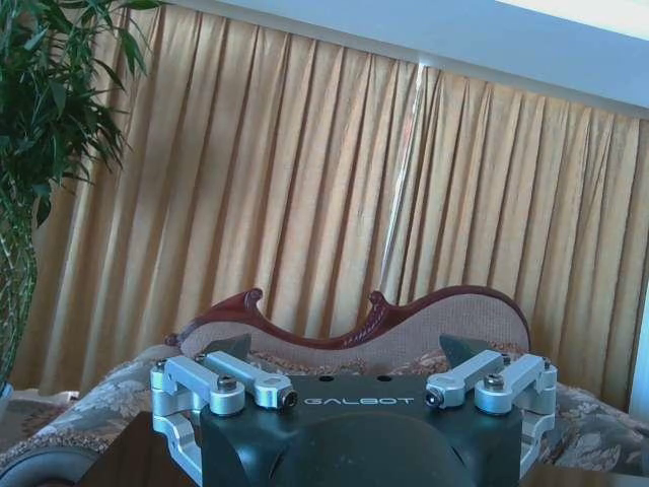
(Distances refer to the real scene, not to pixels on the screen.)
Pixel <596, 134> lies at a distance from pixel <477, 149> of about 85 centimeters.
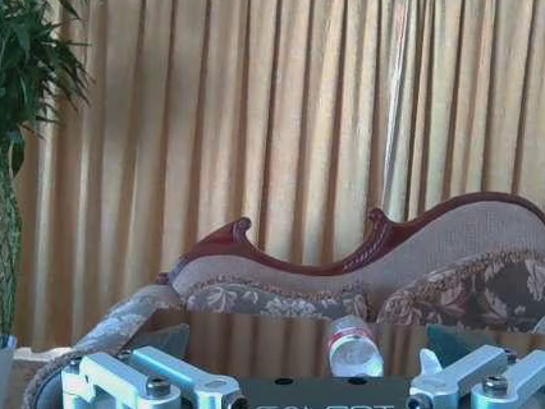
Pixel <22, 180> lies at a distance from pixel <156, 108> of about 78 centimeters.
